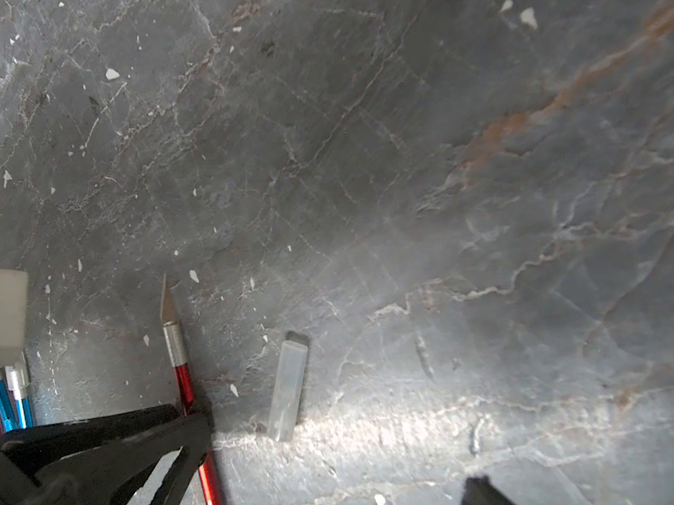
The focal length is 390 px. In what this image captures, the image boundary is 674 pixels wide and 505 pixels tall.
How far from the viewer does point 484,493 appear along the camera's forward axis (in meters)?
0.089

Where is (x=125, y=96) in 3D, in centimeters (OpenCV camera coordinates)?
(-10.8, -7.4, 18.5)

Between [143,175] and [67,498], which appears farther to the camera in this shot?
[143,175]

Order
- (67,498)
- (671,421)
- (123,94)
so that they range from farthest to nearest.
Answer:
(123,94) → (671,421) → (67,498)

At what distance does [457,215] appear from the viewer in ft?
0.482

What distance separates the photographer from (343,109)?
15.4cm

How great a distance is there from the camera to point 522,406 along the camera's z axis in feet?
0.486

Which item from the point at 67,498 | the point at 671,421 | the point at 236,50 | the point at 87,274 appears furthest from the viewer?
the point at 87,274

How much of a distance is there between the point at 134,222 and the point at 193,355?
0.240 ft

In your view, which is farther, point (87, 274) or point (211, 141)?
point (87, 274)

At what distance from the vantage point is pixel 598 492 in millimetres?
144

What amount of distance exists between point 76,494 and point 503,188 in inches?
5.96

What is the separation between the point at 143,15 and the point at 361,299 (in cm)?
16.0

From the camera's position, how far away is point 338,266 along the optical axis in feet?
0.531

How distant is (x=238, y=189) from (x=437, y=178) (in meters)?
0.084

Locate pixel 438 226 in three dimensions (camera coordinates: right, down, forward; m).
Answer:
(0.035, -0.008, 0.149)

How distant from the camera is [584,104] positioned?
0.134m

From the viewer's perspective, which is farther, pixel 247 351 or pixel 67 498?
pixel 247 351

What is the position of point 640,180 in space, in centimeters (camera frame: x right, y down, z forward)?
(8.8, -1.9, 13.2)

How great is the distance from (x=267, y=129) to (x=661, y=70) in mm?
125

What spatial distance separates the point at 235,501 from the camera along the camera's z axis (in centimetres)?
19.3

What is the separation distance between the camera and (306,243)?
0.541 feet

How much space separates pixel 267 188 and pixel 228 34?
0.063m
